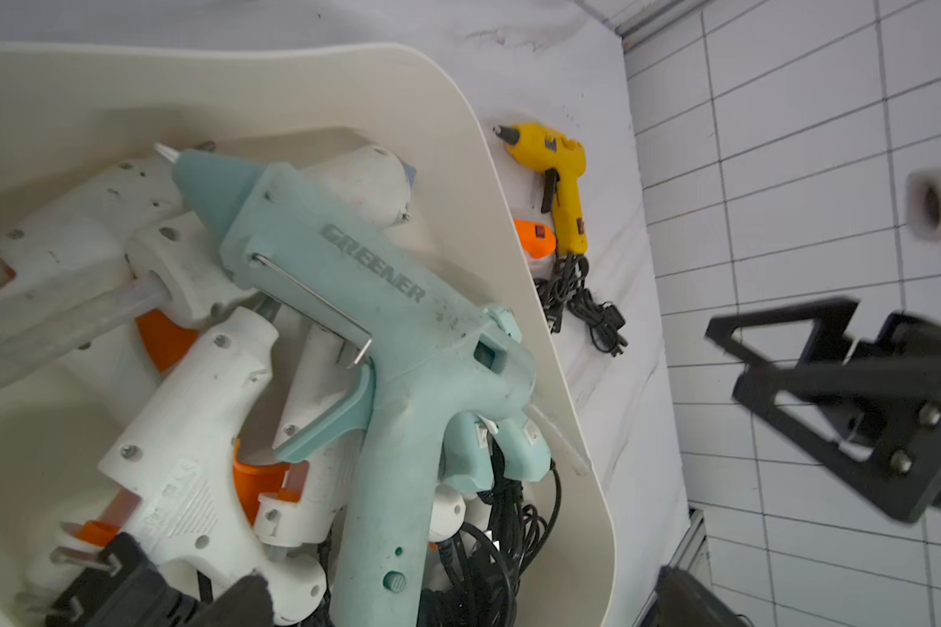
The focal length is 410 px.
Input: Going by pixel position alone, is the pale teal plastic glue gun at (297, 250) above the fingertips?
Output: Yes.
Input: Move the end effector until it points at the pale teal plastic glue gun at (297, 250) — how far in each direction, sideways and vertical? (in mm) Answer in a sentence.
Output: For the TCP to aim directly at the pale teal plastic glue gun at (297, 250), the required in-plane correction is 53 millimetres to the left and 55 millimetres up.
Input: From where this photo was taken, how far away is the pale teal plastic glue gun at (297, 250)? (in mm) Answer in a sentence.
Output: The pale teal plastic glue gun at (297, 250) has a depth from the camera of 141 millimetres.
